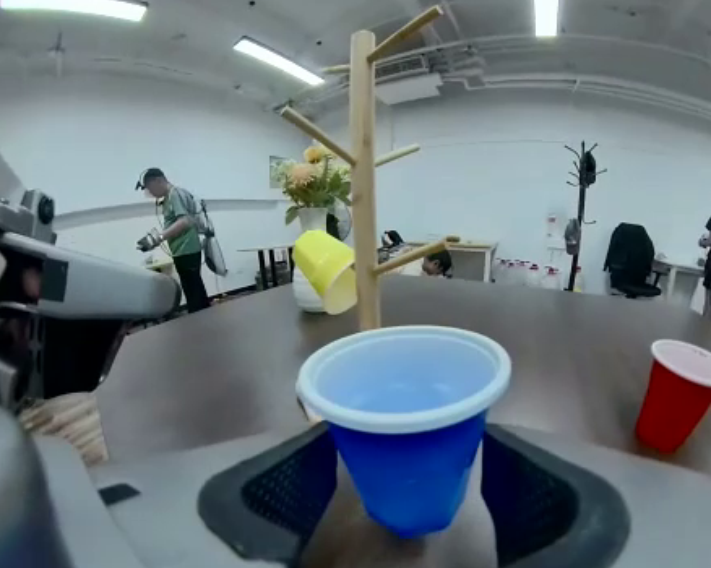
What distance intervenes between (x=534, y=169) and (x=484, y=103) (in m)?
1.153

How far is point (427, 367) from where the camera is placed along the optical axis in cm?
9.3

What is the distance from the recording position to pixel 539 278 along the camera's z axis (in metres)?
2.288

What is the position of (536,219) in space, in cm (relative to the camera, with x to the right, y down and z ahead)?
(219.6, -85.0, 246.7)

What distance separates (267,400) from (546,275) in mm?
2827

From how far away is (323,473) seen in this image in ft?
0.248

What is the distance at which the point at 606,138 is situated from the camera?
174.5 centimetres

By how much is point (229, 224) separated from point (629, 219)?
209.13 inches

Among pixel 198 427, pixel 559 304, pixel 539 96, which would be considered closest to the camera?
pixel 198 427

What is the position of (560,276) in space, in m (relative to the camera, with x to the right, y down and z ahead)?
(2.242, -0.118, 2.106)

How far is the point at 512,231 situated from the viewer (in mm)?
2676

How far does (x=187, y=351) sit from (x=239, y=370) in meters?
0.136

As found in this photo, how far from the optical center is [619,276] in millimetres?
1741

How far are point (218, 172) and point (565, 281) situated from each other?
478.2 cm

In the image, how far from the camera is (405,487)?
0.204ft

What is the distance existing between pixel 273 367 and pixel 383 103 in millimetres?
4349

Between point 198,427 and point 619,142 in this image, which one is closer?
point 198,427

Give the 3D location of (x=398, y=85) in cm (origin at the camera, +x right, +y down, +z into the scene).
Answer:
(41.7, -251.4, 261.6)

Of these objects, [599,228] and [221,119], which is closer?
[599,228]

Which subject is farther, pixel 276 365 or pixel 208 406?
pixel 276 365

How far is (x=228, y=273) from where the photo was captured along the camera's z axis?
3617 millimetres

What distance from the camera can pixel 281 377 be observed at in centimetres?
27.6

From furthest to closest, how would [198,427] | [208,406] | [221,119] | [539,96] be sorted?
[221,119] > [539,96] > [208,406] > [198,427]
